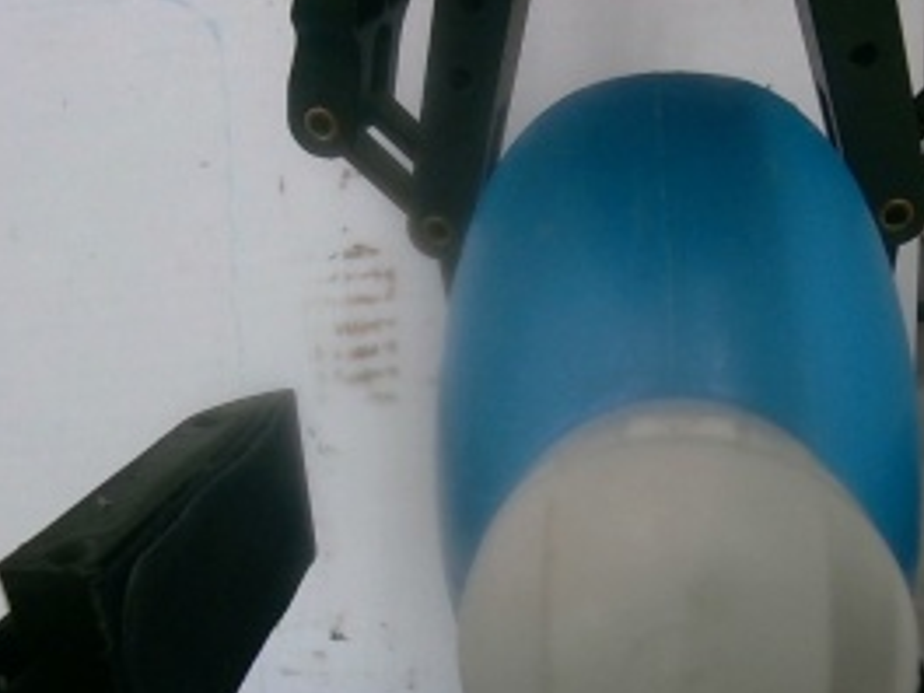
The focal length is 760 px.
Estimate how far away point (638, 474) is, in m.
0.053
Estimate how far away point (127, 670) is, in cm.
6.9
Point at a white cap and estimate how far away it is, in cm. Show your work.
Location: (687, 628)
Edges: (460, 610), (911, 610)
Size in the image = 911 - 460 = 451 px
Real size ≈ 3.2 cm
Distance from the camera = focal length * real size / size in the image = 760 * 3.2 / 451 = 5.4 cm
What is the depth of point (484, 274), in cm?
7.2
